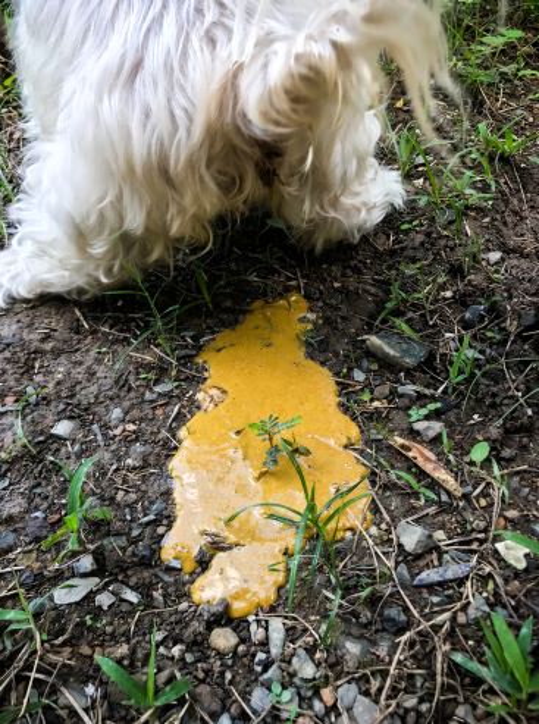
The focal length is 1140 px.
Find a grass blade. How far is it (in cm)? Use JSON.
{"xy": [297, 558], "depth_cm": 55.6}
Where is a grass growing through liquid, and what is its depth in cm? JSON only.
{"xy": [312, 510], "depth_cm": 56.5}
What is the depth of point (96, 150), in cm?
59.2
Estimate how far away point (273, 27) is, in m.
0.56
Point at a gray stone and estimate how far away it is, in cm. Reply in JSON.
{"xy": [397, 350], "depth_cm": 64.6}
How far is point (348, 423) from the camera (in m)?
0.62
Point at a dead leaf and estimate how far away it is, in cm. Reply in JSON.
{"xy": [428, 464], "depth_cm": 60.0}
